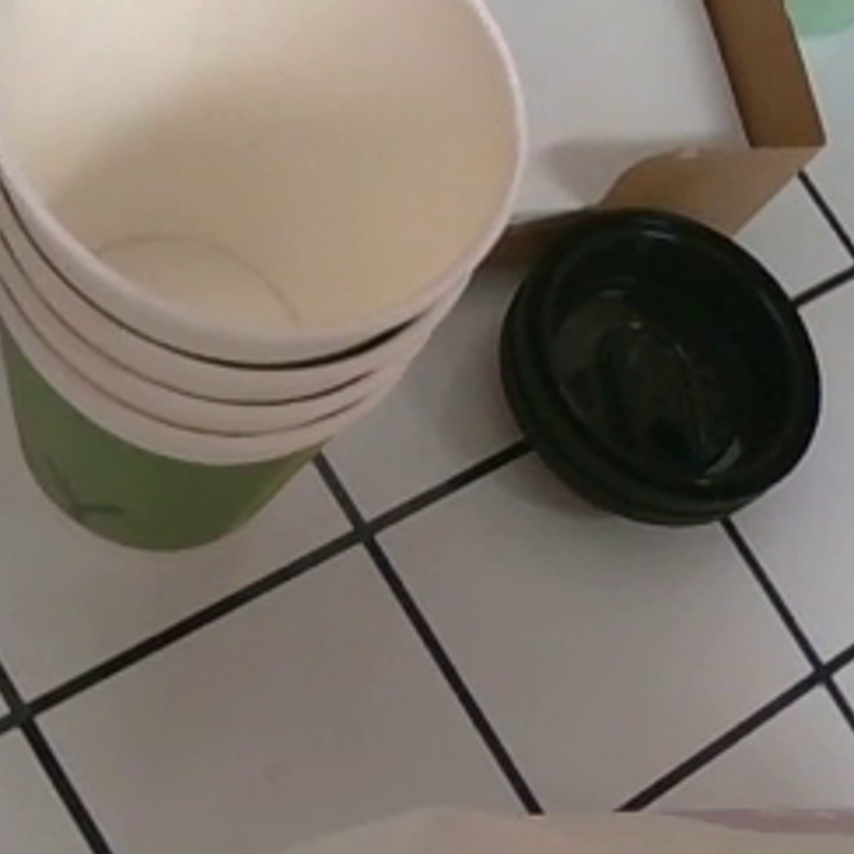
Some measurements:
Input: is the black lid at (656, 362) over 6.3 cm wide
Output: yep
